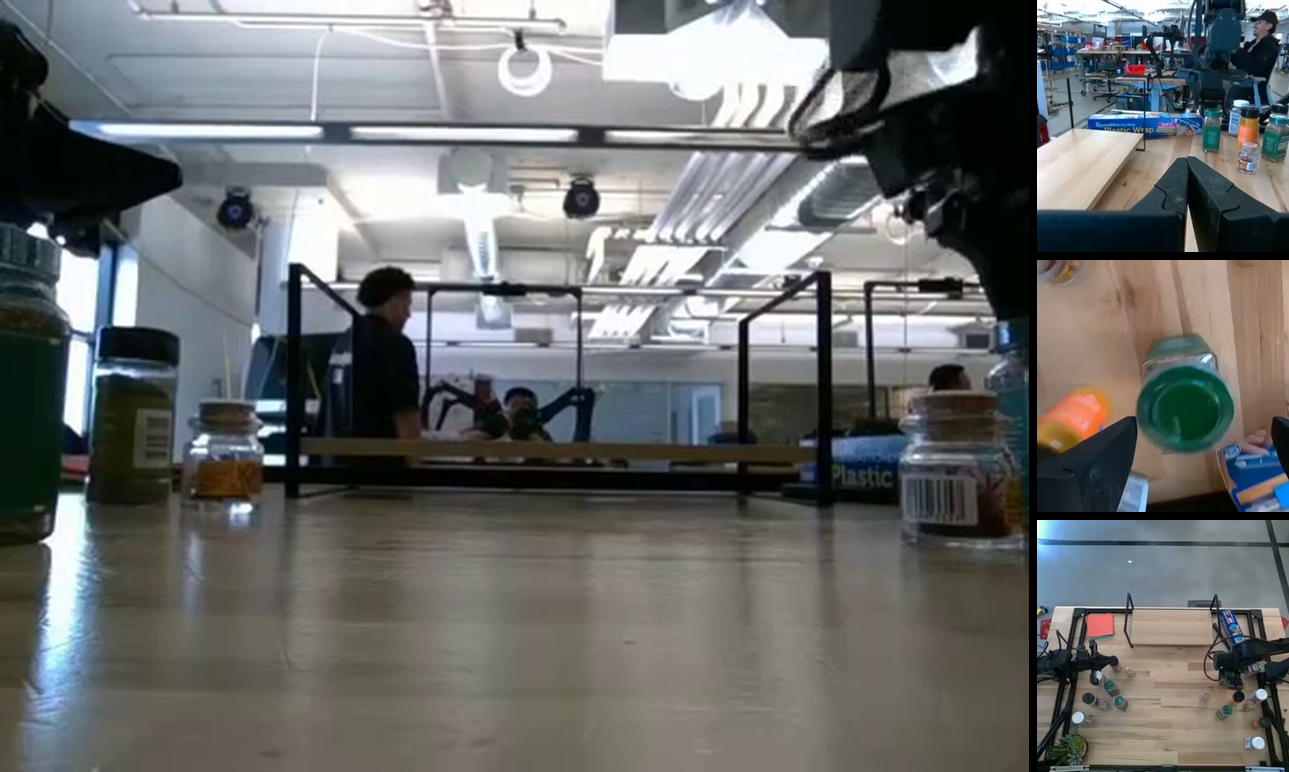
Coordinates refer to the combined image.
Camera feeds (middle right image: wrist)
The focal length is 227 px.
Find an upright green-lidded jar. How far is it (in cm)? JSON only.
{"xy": [1184, 406], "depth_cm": 10.7}
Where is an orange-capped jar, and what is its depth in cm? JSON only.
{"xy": [1068, 420], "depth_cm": 15.5}
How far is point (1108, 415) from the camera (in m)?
0.208
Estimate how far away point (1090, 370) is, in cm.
20.2
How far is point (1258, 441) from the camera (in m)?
0.220
